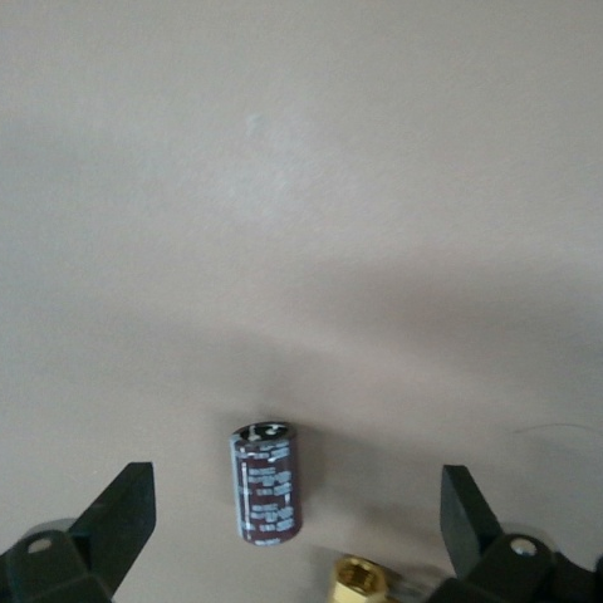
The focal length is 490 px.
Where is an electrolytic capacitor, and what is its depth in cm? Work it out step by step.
Location: (264, 446)
Edges: (261, 422), (270, 544)
Size in the image = sqrt((270 - 261)^2 + (544 - 422)^2) = 122 px
True size ≈ 5.2 cm
Depth = focal length * true size / size in the image = 490 * 5.2 / 122 = 20.9 cm
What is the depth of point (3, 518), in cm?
26.3
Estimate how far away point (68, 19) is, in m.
0.226
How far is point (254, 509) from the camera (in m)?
0.209
